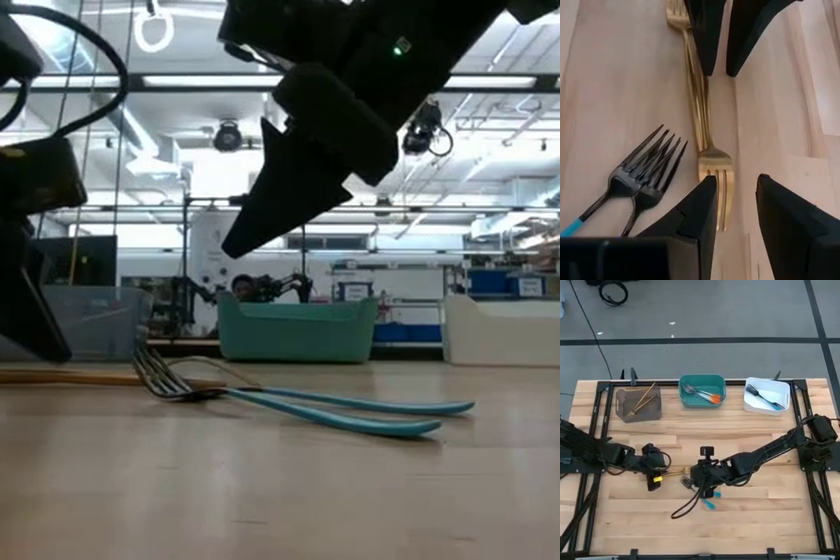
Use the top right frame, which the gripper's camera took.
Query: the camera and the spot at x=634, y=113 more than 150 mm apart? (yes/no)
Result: yes
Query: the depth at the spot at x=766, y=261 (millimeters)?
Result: 183 mm, roughly.
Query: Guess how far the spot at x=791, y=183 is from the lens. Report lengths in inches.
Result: The camera is 8.4 in from the spot at x=791, y=183.
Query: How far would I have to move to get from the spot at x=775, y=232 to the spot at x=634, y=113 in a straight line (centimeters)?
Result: approx 14.6 cm
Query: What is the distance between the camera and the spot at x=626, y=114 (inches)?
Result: Approximately 7.6 in.
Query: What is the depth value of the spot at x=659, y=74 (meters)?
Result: I'd estimate 0.215 m.
